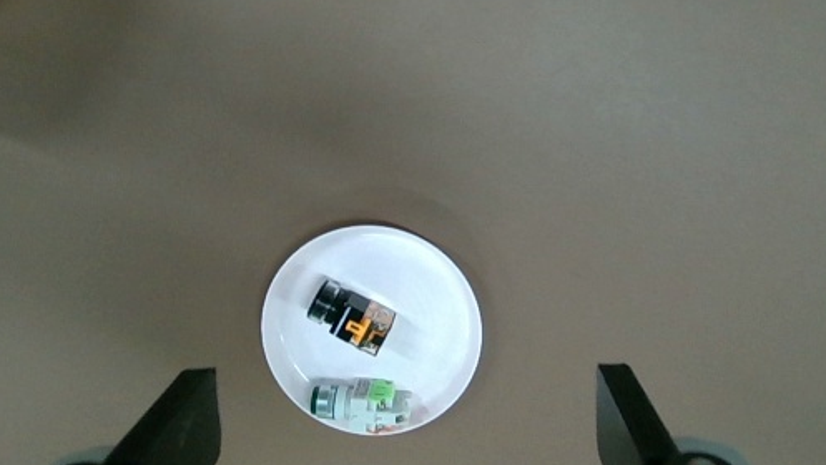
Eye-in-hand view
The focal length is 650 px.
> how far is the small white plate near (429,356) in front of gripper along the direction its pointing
36.5 cm
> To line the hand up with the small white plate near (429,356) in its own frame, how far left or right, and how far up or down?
0.3 cm to the left; 16.4 cm down
